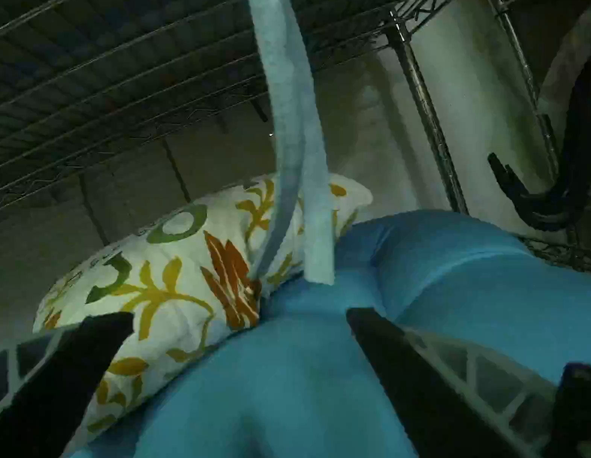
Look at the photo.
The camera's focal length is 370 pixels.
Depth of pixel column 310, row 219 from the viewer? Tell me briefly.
It's about 12.3 centimeters away.
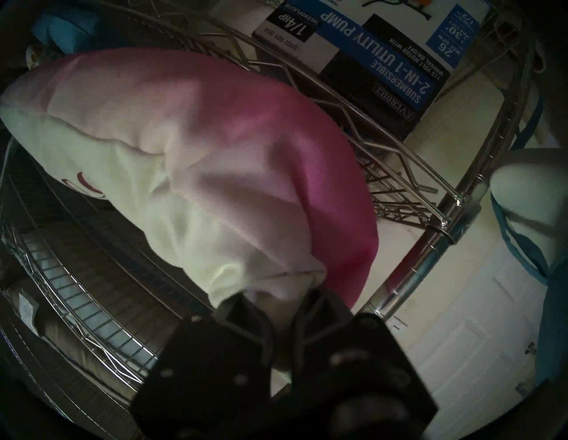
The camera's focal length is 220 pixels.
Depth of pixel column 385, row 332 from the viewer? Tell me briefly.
It's about 7.0 centimeters away.
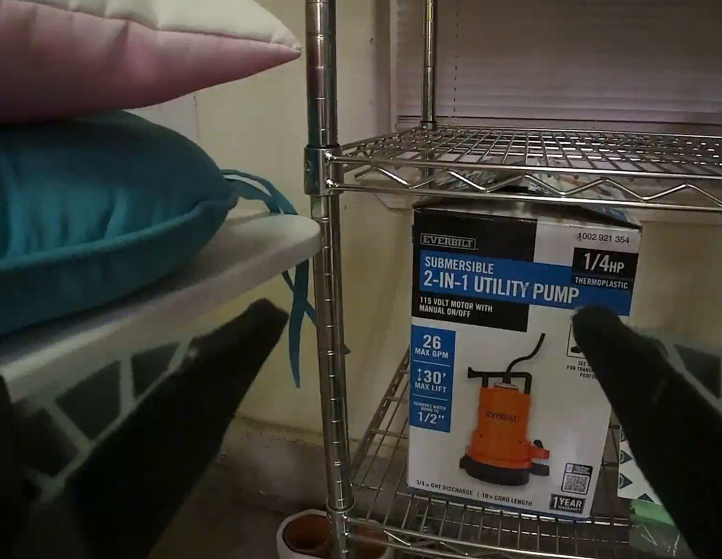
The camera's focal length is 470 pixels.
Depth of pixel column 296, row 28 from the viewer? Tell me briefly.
It's about 86.9 centimeters away.
